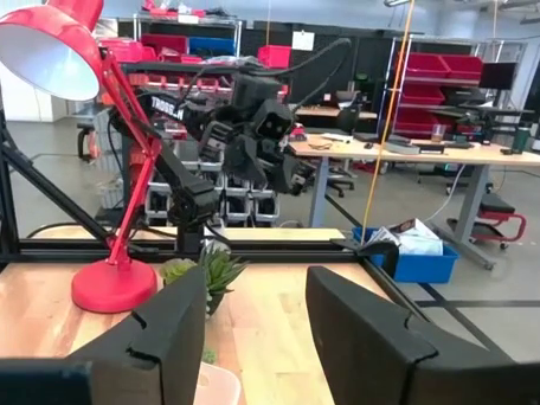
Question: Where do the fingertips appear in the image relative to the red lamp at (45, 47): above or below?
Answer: below

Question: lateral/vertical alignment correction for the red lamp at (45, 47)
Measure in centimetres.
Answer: 19.7 centimetres to the left / 8.1 centimetres up

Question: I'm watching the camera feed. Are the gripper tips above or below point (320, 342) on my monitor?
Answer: above

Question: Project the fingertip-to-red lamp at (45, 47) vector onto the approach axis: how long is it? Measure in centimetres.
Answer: roughly 35.6 centimetres

